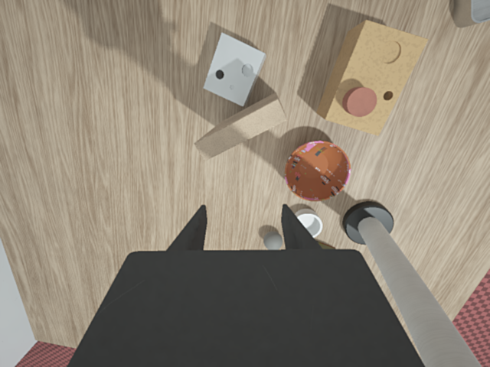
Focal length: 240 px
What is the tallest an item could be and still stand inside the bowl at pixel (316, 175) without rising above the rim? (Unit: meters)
0.039
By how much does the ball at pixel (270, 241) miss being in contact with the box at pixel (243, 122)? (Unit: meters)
0.214
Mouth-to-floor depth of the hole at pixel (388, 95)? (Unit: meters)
0.013
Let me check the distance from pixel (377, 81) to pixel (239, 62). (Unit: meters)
0.188
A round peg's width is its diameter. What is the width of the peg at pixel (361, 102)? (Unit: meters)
0.036
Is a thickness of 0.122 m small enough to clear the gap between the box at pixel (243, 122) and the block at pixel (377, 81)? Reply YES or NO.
NO
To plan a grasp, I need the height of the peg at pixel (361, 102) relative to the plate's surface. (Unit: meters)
0.024
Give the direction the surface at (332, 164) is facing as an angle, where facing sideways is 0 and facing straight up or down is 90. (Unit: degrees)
52
